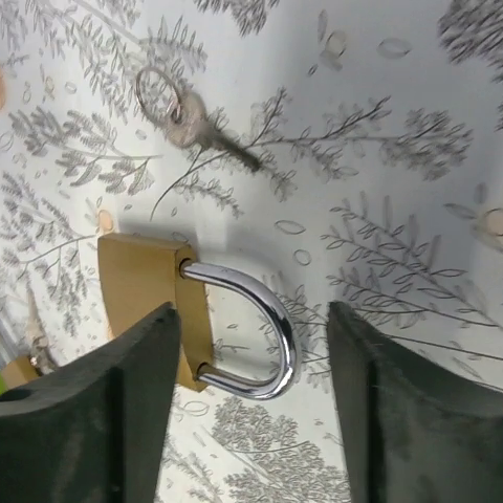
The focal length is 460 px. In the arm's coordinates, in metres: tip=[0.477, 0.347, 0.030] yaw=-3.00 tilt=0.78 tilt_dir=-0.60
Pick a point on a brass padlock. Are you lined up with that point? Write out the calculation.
Brass padlock: pixel (153, 272)
Going straight down, the gripper lands at: (282, 292)
Error right in the image ≈ -0.055 m
Error up in the image ≈ -0.001 m
Image right, in the arm's axes = (cos(yaw), sin(yaw)) = (cos(-3.00), sin(-3.00)) = (-0.990, -0.141)
Image up, in the arm's axes = (-sin(yaw), cos(yaw)) = (0.141, -0.990)
Move = error right × image right + error up × image up = -0.055 × (-0.990, -0.141) + (-0.001) × (0.141, -0.990) = (0.054, 0.009) m
New position = tip + move = (0.477, 0.347) + (0.054, 0.009) = (0.531, 0.356) m
Length of the move = √(0.054² + 0.009²) = 0.055 m
Lined up (within 0.02 m)? 0.055 ≥ 0.02, so no
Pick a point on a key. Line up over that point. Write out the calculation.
Key: pixel (190, 130)
Going straight down, the gripper lands at: (282, 292)
Error right in the image ≈ -0.043 m
Error up in the image ≈ 0.054 m
Image right, in the arm's axes = (cos(yaw), sin(yaw)) = (cos(-3.00), sin(-3.00)) = (-0.990, -0.141)
Image up, in the arm's axes = (-sin(yaw), cos(yaw)) = (0.141, -0.990)
Move = error right × image right + error up × image up = -0.043 × (-0.990, -0.141) + 0.054 × (0.141, -0.990) = (0.050, -0.047) m
New position = tip + move = (0.477, 0.347) + (0.050, -0.047) = (0.527, 0.300) m
Length of the move = √(0.050² + (-0.047)²) = 0.069 m
Lined up before the move (within 0.02 m)? 0.069 ≥ 0.02, so no
